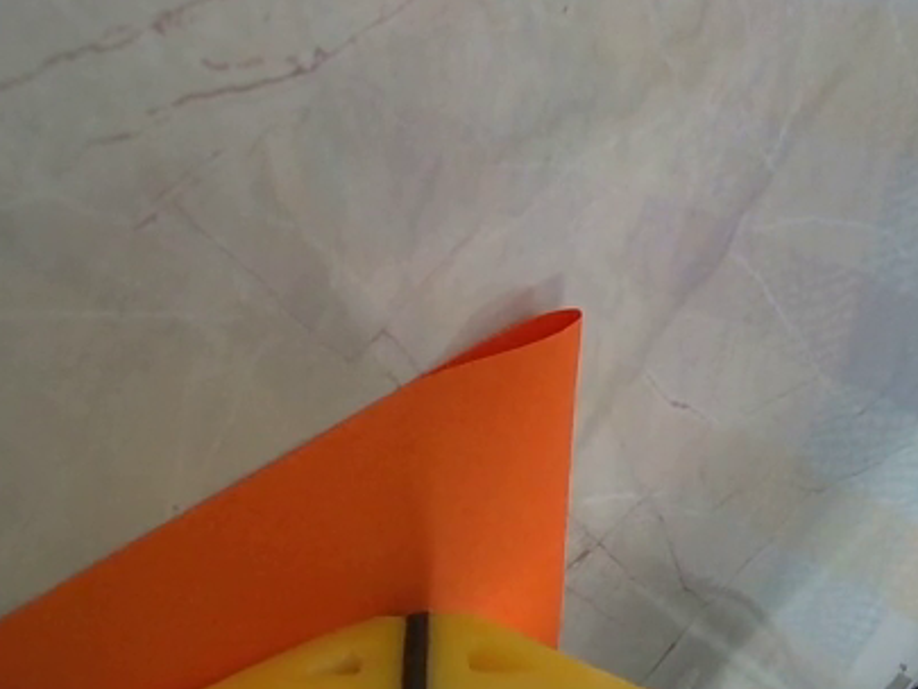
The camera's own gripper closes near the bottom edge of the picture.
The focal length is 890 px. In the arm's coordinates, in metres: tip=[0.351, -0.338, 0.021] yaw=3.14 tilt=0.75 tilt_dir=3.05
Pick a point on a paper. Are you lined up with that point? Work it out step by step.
Paper: pixel (375, 506)
Spot straight below the gripper: (398, 650)
Offset right in the image: about -0.005 m
Offset up in the image: about 0.024 m
Image right, in the arm's axes = (cos(yaw), sin(yaw)) = (cos(3.14), sin(3.14)) = (-1.000, 0.002)
Image up, in the arm's axes = (-sin(yaw), cos(yaw)) = (-0.002, -1.000)
Move = offset right * image right + offset up * image up = -0.005 * (-1.000, 0.002) + 0.024 * (-0.002, -1.000) = (0.005, -0.024) m
Goal = tip + move = (0.351, -0.338) + (0.005, -0.024) = (0.356, -0.362) m
Length of the move = sqrt(0.005^2 + (-0.024)^2) = 0.025 m
Lined up (within 0.02 m)? 0.025 >= 0.02, so no
